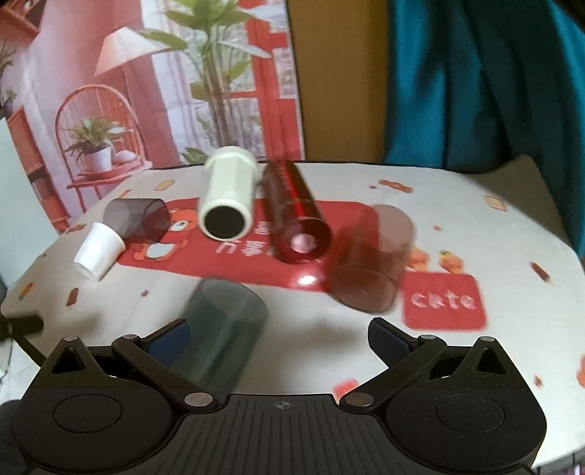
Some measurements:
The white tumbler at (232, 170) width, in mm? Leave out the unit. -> 67
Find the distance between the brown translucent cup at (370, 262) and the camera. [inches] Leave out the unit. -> 8.6
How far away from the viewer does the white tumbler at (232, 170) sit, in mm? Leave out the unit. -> 353
